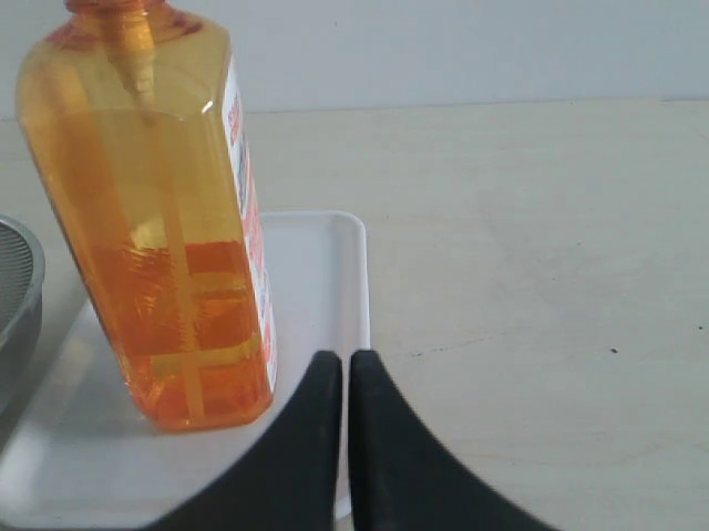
Seen from the camera, which is farther off, the point at column 589, row 220 or the point at column 360, row 100?
Answer: the point at column 360, row 100
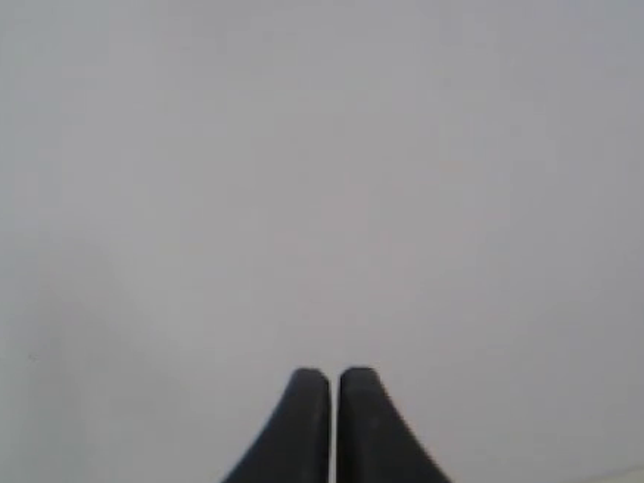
Seen from the camera, which is farther off, the point at column 279, row 415 or the point at column 161, row 58?
Answer: the point at column 161, row 58
